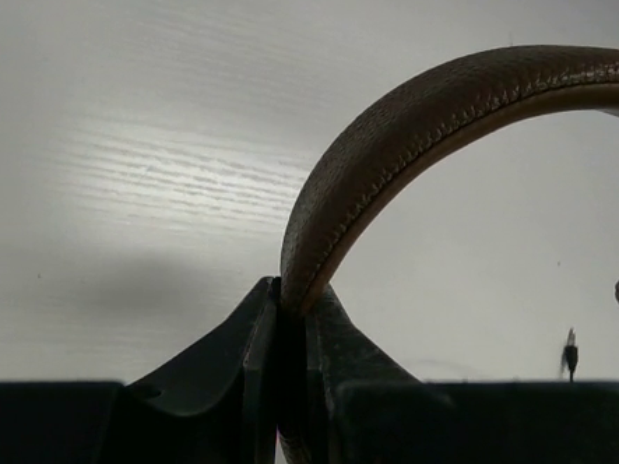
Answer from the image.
Please give distance of the headband at 452,97 from the surface at 241,355. Answer in cm. approx 6.6cm
Which object, the surface at 519,303 or the headband at 452,97, has more distance to the camera? The surface at 519,303.
In terms of distance to the camera, which is greater: the surface at 166,112 or the surface at 241,355? I think the surface at 166,112.
Compute the depth of the surface at 421,167 in camera coordinates. Answer in cm. 11.2cm or so.
What depth would a depth sensor at the camera report for the surface at 228,248, in cm? The surface at 228,248 sits about 29.3cm away.
what's the real distance the surface at 519,303 to the surface at 166,112
Answer in cm. ~28.1cm
